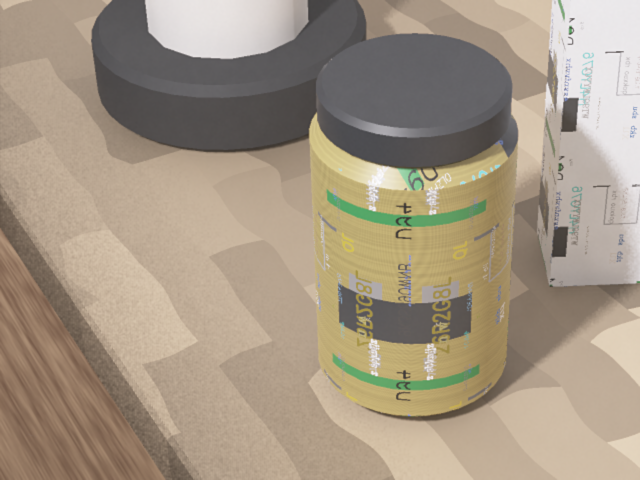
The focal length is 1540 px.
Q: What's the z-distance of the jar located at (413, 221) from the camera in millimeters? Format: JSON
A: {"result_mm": 491}
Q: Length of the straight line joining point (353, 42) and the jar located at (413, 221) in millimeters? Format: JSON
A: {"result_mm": 226}
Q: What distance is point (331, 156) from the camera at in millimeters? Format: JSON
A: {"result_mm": 497}
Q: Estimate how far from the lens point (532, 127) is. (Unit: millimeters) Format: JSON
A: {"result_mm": 700}
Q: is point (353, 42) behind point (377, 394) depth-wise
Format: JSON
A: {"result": true}
